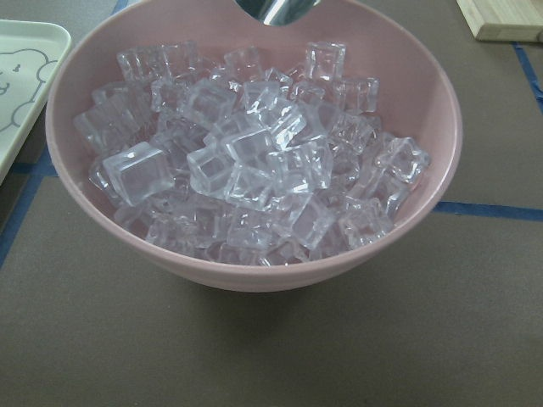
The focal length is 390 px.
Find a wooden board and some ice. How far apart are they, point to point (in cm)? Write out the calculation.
Wooden board: at (495, 20), depth ≈ 38.3 cm
Ice: at (138, 173), depth ≈ 18.5 cm
Difference across the image ≈ 32.5 cm
Depth difference = 38.3 - 18.5 = 19.8 cm
Distance = sqrt(difference across the image^2 + depth difference^2) = sqrt(32.5^2 + 19.8^2) = 38.1 cm
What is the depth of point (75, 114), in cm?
19.8
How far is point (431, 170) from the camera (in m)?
0.20
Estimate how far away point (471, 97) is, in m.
0.34
